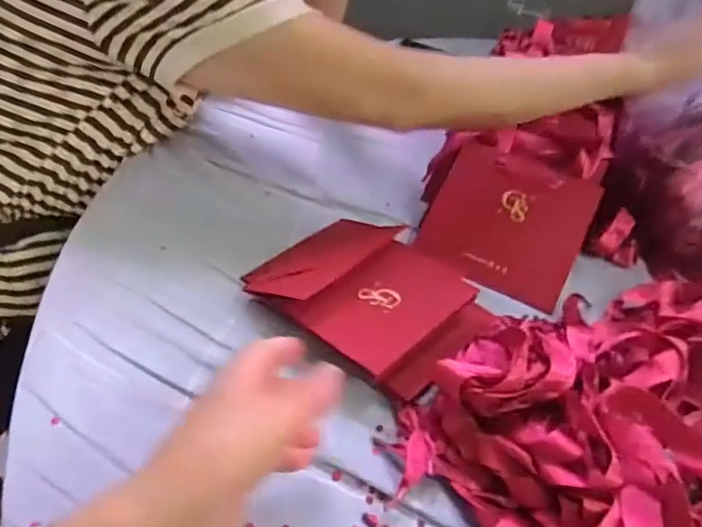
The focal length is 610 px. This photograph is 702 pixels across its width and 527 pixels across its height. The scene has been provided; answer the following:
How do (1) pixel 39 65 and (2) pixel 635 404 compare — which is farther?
(1) pixel 39 65

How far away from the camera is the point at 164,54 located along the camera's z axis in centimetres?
52.0

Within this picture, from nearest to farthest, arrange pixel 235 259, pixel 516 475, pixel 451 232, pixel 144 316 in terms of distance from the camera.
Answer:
pixel 516 475, pixel 144 316, pixel 235 259, pixel 451 232

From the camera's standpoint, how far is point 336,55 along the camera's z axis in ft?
1.684

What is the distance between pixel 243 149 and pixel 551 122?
0.323 m

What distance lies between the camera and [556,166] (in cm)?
61.2

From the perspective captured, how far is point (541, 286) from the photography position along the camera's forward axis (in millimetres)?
571

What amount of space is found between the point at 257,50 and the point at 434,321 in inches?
10.60

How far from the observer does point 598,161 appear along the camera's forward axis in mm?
615

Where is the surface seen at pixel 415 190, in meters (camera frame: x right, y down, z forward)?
(0.068, -0.078, 0.659)

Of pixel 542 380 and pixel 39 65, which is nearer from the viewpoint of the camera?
pixel 542 380

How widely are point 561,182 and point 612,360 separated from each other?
17.9cm

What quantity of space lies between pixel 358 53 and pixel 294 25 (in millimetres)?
58

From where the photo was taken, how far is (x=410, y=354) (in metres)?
0.450

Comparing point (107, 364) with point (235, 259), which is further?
point (235, 259)

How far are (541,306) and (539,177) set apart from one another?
130 mm

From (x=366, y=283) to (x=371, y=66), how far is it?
182 mm

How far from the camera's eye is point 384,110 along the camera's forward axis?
0.532 meters

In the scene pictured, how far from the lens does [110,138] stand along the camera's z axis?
0.585m

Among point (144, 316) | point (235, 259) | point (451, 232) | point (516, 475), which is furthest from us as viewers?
point (451, 232)

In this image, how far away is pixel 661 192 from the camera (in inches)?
24.38

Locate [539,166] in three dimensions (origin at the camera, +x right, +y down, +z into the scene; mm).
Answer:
(184, -95, 615)

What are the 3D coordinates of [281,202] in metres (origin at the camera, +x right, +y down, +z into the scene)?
(-0.070, -0.062, 0.613)
